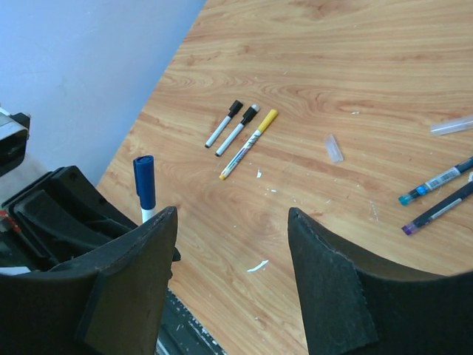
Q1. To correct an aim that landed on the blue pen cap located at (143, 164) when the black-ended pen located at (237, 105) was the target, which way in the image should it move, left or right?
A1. right

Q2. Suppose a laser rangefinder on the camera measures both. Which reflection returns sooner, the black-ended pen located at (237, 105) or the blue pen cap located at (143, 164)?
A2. the blue pen cap

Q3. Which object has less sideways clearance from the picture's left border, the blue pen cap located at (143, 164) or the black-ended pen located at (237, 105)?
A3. the blue pen cap

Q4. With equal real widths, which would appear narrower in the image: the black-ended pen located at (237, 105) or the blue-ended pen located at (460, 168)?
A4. the black-ended pen

